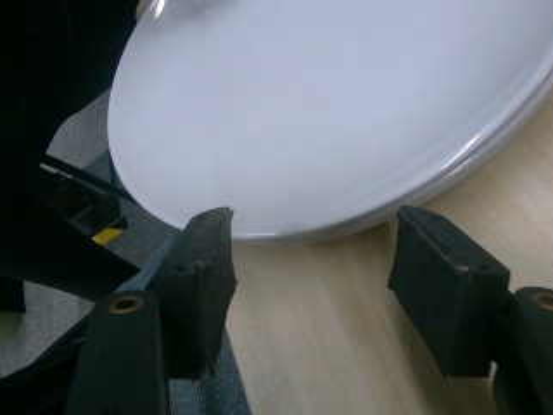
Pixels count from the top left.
distance between the spot at (382,306) and the spot at (99,151) (m): 1.30
the spot at (99,151) observed depth (m): 1.24
estimated depth of the spot at (324,367) (m): 0.12
farther item, the spot at (382,306) vs the spot at (165,140): spot at (165,140)
the spot at (476,153) depth (from camera) (m): 0.10
farthest of the spot at (363,28) and the spot at (355,327): spot at (363,28)
true distance the spot at (476,153) to the spot at (324,367) (m): 0.08
